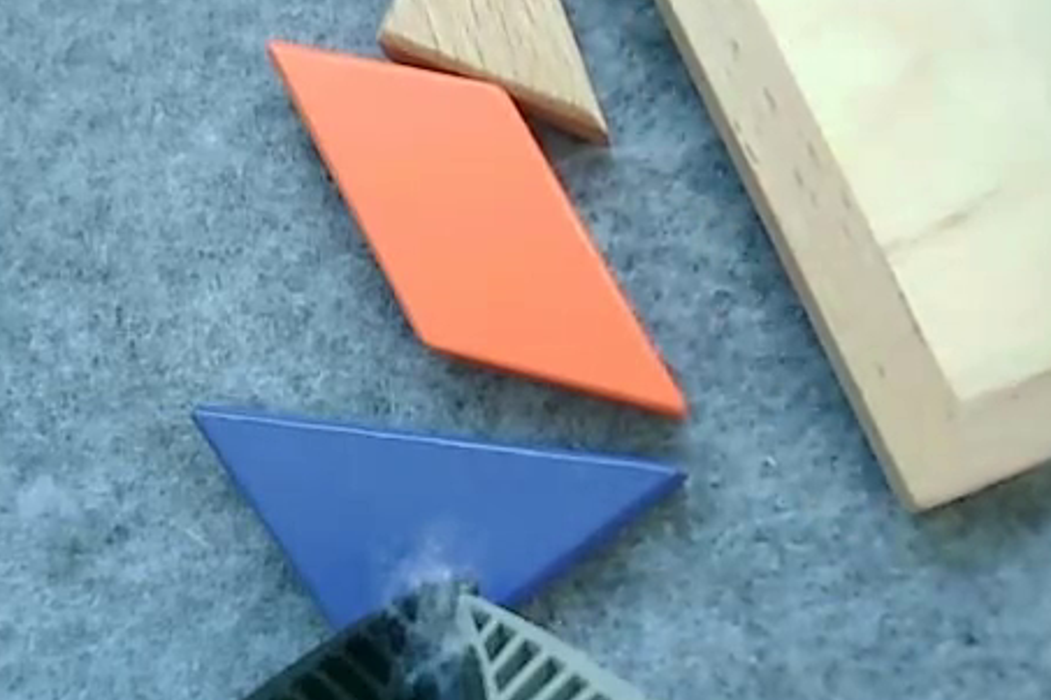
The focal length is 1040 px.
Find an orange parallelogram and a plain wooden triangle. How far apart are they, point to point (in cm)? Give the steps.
Orange parallelogram: at (483, 249), depth ≈ 13.5 cm
Plain wooden triangle: at (479, 10), depth ≈ 13.8 cm
Gap across the image ≈ 3.2 cm
Depth gap = 13.8 − 13.5 = 0.3 cm
Distance = √(gap across the image² + depth gap²) = √(3.2² + 0.3²) = 3.2 cm
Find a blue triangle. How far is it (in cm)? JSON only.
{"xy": [377, 513], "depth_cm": 13.4}
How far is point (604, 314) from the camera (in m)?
0.131
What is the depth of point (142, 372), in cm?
15.3
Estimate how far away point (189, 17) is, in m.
0.156
